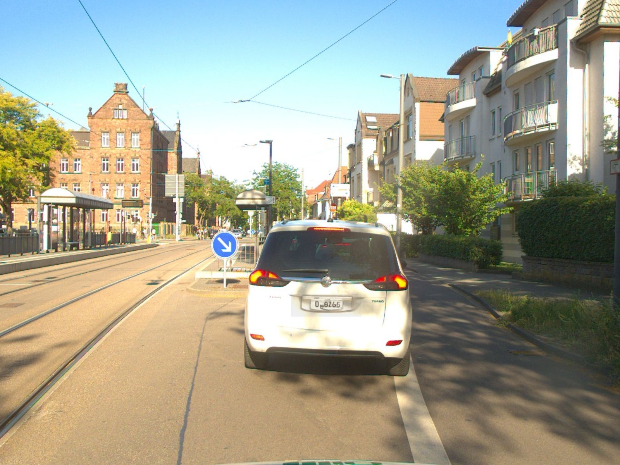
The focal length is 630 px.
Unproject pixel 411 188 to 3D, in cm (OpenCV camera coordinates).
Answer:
(560, -232, 3458)

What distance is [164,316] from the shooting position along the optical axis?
11.2 metres

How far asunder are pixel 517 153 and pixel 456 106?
7456mm

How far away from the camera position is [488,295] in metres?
14.7

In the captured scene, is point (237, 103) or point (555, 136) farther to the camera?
point (555, 136)

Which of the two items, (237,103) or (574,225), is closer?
(574,225)

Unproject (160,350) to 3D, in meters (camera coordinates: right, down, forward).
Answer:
(-1.90, 1.44, 7.95)

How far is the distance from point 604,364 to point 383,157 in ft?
187

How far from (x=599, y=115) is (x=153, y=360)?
21.9 m

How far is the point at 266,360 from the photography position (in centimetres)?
634

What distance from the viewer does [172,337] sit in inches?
354

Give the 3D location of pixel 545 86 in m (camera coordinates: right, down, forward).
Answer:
(10.11, -6.00, 27.08)

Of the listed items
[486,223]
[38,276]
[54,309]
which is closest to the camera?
[54,309]

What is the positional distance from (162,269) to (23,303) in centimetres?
1088

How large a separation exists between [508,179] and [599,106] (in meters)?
5.80

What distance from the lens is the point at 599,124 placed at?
2403cm

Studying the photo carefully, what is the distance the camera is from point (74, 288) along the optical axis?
16.0m

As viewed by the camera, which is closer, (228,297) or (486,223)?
(228,297)

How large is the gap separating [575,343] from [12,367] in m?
7.12

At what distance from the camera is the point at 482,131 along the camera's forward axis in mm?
34696

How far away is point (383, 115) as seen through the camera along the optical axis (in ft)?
229

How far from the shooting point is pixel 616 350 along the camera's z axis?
6.98m

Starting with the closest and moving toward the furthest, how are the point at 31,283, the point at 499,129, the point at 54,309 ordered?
1. the point at 54,309
2. the point at 31,283
3. the point at 499,129
